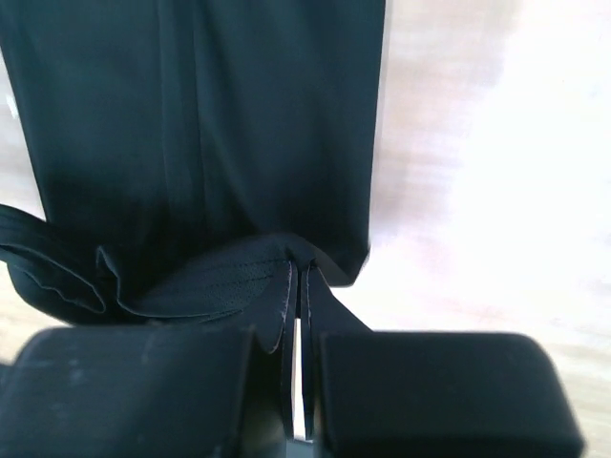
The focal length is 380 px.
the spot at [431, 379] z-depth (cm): 3.2
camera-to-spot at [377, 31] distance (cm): 16.9
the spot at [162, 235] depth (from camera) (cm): 22.7
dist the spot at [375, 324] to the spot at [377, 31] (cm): 15.9
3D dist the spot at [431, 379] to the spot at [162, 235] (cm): 21.9
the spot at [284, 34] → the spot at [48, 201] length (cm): 18.7
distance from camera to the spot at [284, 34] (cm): 17.6
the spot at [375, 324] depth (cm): 22.7
